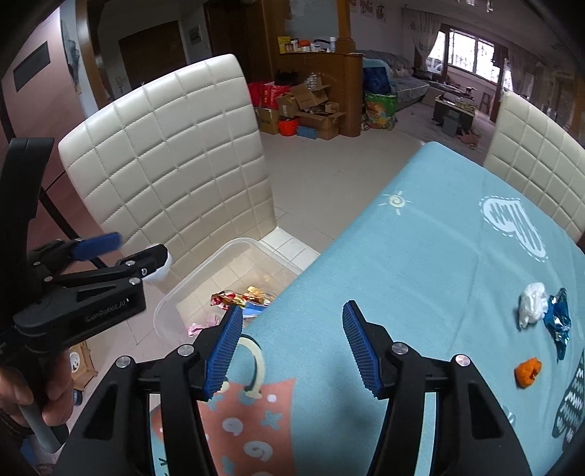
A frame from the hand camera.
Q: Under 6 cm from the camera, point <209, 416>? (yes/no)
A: no
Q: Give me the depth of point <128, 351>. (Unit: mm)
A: 893 mm
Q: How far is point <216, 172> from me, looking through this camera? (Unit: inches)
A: 17.2 in
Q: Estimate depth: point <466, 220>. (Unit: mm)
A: 242 mm
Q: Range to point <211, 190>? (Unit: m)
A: 0.455 m
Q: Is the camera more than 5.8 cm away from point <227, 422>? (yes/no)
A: yes
